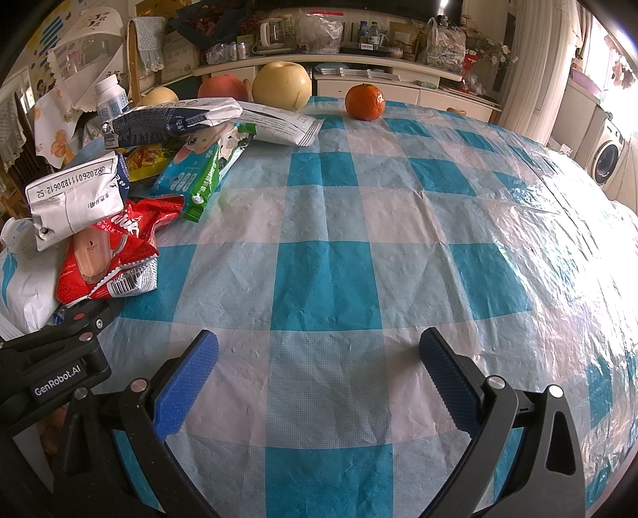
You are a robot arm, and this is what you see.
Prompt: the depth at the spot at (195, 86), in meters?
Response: 0.964 m

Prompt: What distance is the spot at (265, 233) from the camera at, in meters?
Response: 0.153 m

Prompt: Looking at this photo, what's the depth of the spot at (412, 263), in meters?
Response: 0.140 m

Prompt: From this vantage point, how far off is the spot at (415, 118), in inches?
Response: 11.4 in

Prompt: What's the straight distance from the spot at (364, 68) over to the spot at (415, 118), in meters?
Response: 1.119 m

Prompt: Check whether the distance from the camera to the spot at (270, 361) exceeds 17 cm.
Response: No

